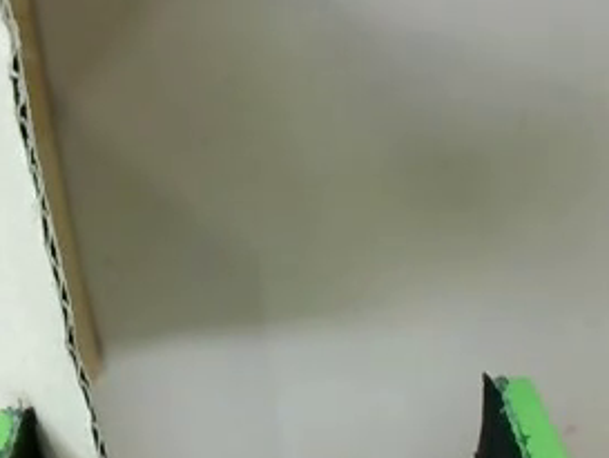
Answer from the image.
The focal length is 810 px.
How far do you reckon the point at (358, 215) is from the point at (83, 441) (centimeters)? Around 17.1 centimeters, point to point.
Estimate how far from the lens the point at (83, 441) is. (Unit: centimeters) It's roughly 13.6 centimeters from the lens.
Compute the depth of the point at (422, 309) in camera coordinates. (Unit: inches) Somewhere near 11.7 inches.
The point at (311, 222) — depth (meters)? I'd estimate 0.295 meters.
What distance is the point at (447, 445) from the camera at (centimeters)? It's about 31.3 centimeters away.
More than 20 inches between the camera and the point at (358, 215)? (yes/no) no
